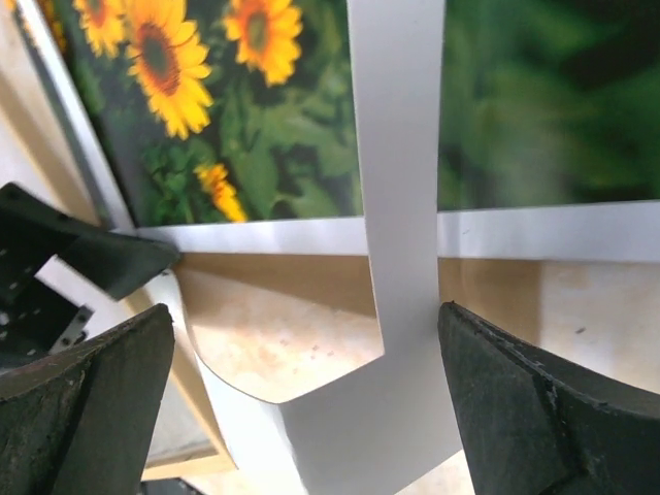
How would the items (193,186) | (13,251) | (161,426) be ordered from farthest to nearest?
(161,426) > (13,251) > (193,186)

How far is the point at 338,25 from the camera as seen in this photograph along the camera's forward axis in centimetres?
14.6

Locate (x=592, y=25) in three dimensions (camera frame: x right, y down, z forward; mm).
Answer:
(61, -52, 105)

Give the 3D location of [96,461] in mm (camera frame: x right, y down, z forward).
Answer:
(-50, 46, 93)

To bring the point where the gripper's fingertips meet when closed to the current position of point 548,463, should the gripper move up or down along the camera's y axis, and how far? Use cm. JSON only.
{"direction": "down", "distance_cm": 1.8}

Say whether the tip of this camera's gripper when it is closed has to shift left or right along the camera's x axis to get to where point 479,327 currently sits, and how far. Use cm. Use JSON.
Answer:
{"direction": "right", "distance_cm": 4.8}

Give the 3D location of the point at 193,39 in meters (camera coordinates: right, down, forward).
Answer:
(-0.059, -0.090, 0.191)

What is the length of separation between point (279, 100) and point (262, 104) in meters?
0.010

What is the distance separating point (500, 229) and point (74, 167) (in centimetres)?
31.3

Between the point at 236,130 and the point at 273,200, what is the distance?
0.035 meters

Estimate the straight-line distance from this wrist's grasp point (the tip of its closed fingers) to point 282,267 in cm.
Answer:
7.2

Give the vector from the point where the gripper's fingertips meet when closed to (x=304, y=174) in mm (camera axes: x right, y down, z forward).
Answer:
(-2, -51, 34)

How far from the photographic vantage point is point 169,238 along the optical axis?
0.278 m

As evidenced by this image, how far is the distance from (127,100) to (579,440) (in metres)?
0.255

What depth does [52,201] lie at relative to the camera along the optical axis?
38.5 centimetres

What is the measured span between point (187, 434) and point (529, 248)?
382mm

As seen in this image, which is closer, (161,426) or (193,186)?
(193,186)

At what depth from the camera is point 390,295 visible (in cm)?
14.8

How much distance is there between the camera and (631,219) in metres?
0.116

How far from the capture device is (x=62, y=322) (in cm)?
28.3

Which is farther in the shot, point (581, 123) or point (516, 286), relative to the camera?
point (516, 286)

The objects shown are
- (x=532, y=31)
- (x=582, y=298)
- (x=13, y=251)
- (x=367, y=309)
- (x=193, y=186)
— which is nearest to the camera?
(x=532, y=31)

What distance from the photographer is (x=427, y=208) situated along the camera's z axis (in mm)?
142

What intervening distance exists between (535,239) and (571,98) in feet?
0.135

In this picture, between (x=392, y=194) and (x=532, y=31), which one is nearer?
(x=532, y=31)

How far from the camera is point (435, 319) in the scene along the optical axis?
0.515 ft

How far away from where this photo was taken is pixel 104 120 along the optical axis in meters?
0.268
